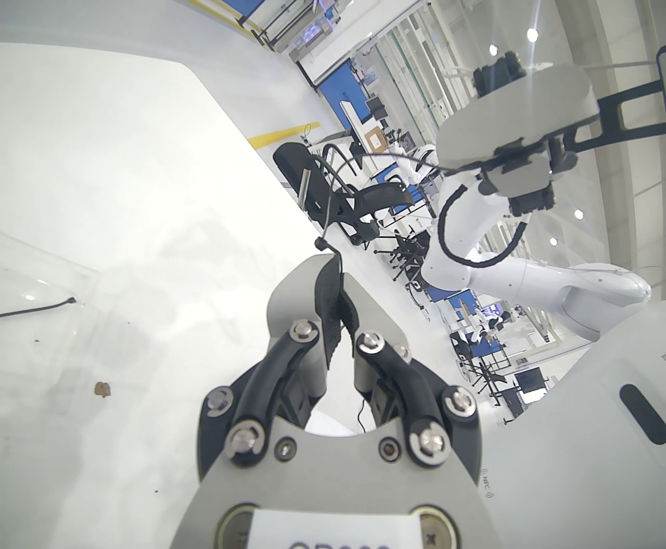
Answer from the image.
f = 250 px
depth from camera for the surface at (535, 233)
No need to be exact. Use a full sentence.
In this image, the depth of the surface at (535, 233) is roughly 5.0m.
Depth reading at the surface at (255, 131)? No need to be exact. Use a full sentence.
The camera is separated from the surface at (255, 131) by 2.2m.
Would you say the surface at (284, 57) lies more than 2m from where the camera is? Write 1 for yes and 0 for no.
1
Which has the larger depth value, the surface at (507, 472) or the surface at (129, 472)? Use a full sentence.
Looking at the surface at (507, 472) and the surface at (129, 472), the one further back is the surface at (507, 472).
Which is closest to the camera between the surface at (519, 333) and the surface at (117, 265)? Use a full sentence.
Weighing the surface at (519, 333) against the surface at (117, 265) for camera distance, the nearer is the surface at (117, 265).
